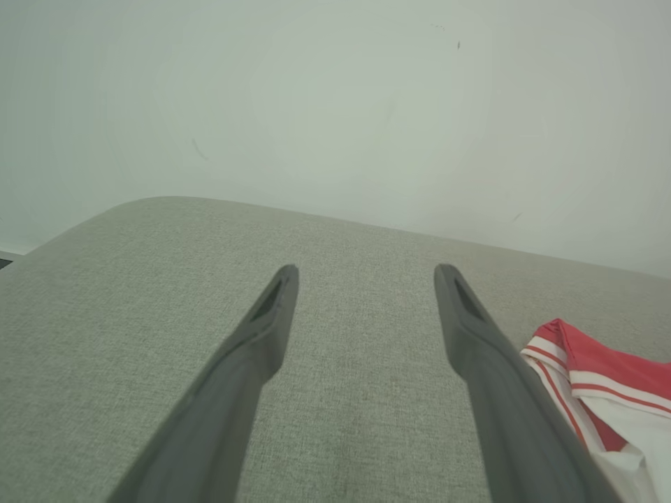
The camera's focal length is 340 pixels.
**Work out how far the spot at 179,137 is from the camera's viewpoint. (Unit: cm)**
That's 60.4 centimetres.

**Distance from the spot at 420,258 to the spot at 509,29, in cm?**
My estimate is 37.9 centimetres.

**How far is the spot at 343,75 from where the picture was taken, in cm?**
Roughly 52.6 centimetres from the viewpoint.

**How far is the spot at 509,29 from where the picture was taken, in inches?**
18.4 inches from the camera.

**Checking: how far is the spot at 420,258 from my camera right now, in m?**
0.383 metres, roughly.

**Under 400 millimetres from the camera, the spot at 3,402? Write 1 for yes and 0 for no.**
1

